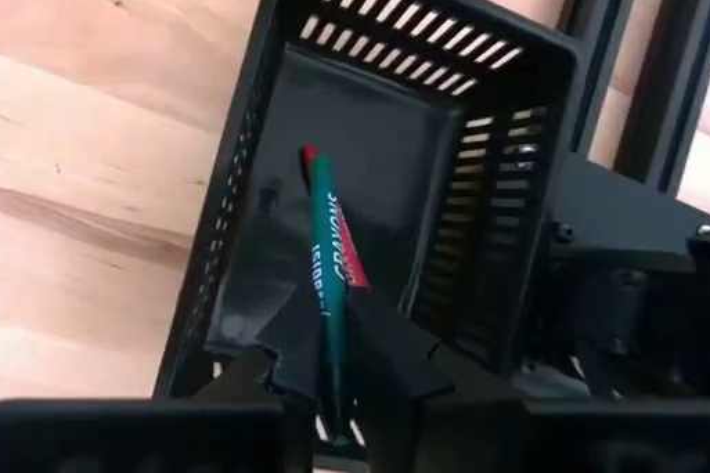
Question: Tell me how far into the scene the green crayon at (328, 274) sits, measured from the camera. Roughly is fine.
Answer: 11 centimetres.

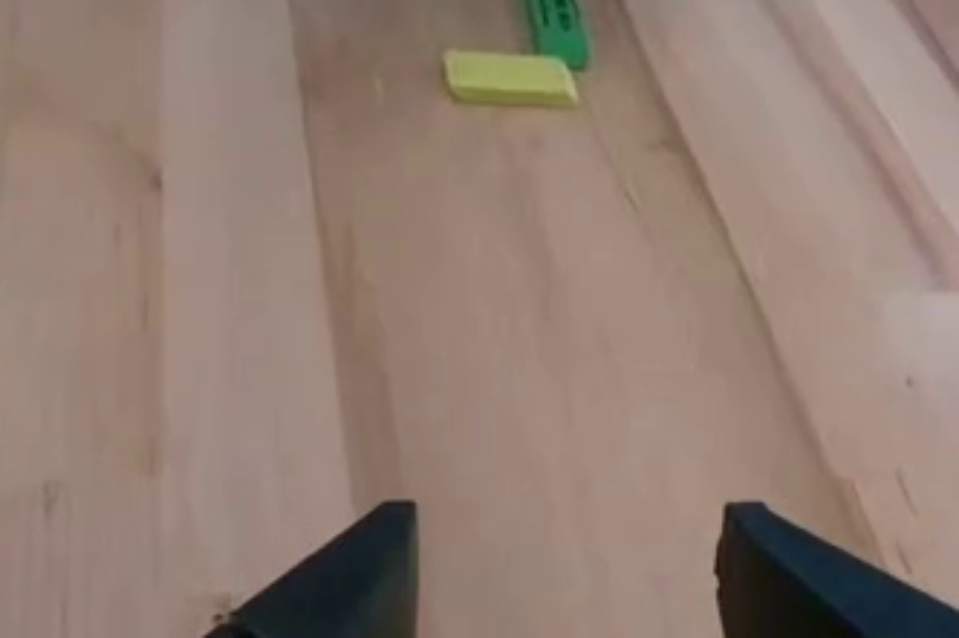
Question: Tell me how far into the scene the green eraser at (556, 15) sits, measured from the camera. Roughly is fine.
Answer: 37 centimetres.

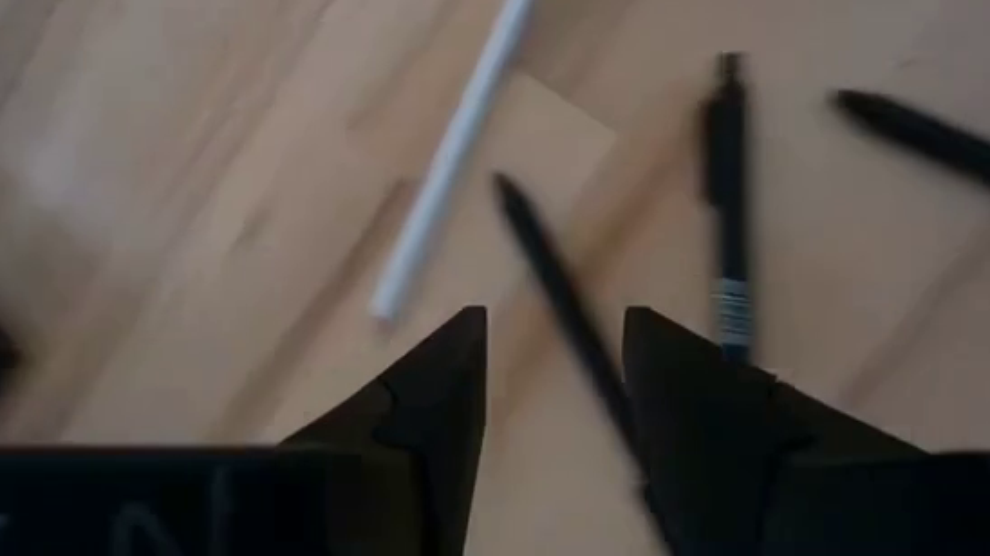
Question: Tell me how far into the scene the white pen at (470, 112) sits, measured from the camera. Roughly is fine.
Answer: 19 centimetres.

